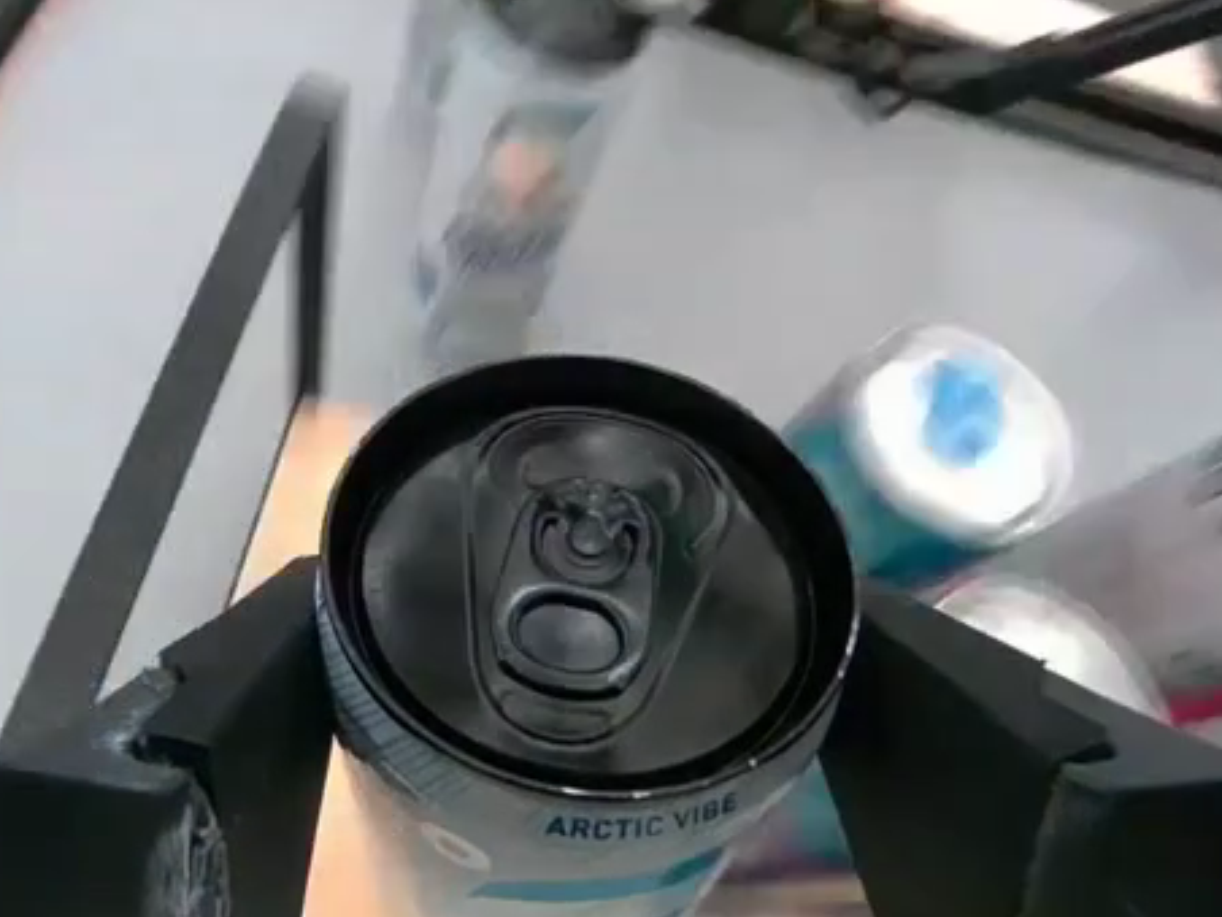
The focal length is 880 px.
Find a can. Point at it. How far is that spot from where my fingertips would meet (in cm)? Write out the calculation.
Where the fingertips would meet: at (566, 618), depth ≈ 11.0 cm
Can: at (590, 588), depth ≈ 8.7 cm
Forward = object depth - fingertip depth = 8.7 - 11.0 = -2.3 cm
Right of the fingertips ≈ 0.0 cm
Down from the fingertips ≈ -0.7 cm
Straight-line distance = √(forward² + right² + down²) = √((-2.3)² + 0.0² + (-0.7)²) = 2.4 cm
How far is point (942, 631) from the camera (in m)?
0.09
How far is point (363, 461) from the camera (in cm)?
9.0
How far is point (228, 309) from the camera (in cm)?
16.5
